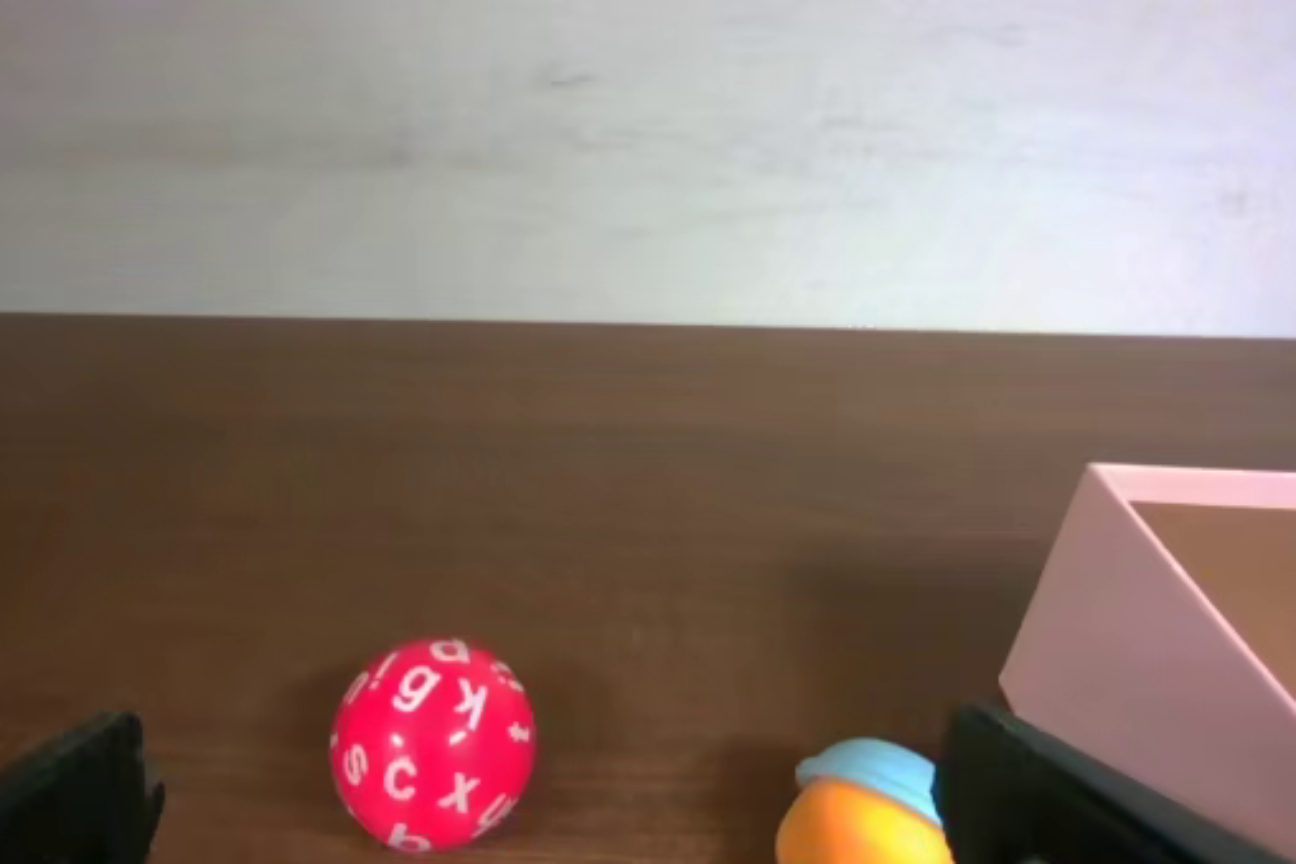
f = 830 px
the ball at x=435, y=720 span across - 2.4 in
